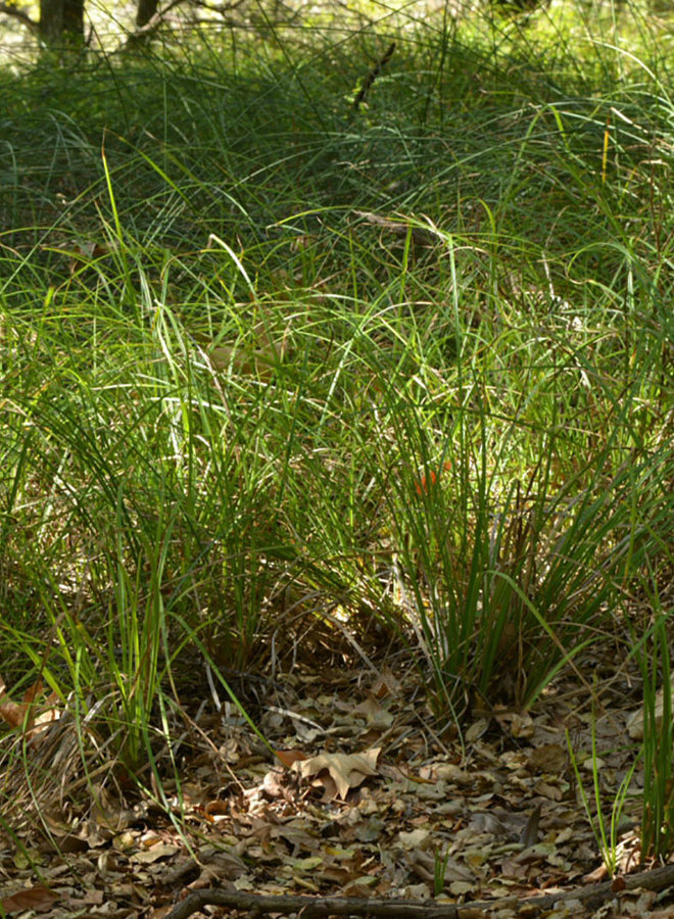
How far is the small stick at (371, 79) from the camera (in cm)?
535.5
